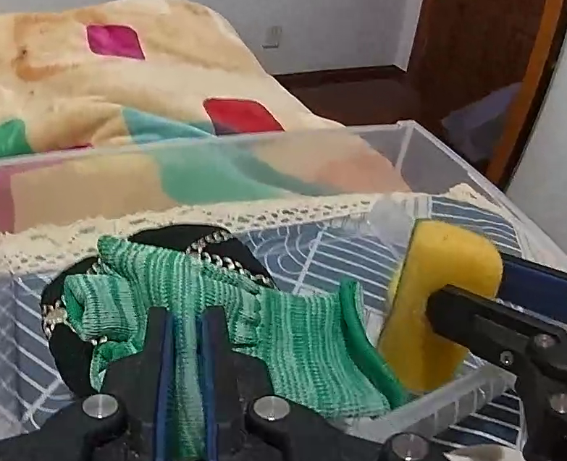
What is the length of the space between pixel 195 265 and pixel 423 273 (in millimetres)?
79

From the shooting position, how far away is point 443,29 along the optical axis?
192.4 centimetres

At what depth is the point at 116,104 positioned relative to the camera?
0.441m

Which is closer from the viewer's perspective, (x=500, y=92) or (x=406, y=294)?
(x=406, y=294)

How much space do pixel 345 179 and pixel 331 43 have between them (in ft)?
6.060

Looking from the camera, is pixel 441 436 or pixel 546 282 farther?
pixel 441 436

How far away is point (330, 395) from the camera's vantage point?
5.14 inches

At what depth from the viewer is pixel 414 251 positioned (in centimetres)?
15.3

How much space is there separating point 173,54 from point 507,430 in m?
0.645

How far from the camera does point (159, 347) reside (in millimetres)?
101

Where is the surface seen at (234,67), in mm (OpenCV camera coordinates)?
(-73, -261, 680)

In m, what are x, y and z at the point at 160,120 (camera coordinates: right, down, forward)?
(-0.127, -0.116, 0.445)

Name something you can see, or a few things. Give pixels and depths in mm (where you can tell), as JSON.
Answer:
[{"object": "yellow sponge", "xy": [439, 284], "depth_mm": 150}, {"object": "metal chain", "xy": [234, 263]}, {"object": "colourful blanket", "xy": [62, 82], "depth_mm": 486}, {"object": "green knit glove", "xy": [287, 342], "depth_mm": 141}]

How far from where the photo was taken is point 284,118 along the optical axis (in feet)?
1.841

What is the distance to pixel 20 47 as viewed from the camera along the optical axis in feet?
1.688

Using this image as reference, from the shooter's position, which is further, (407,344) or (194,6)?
(194,6)

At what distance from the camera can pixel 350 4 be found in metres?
1.845

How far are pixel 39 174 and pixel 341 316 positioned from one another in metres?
0.151
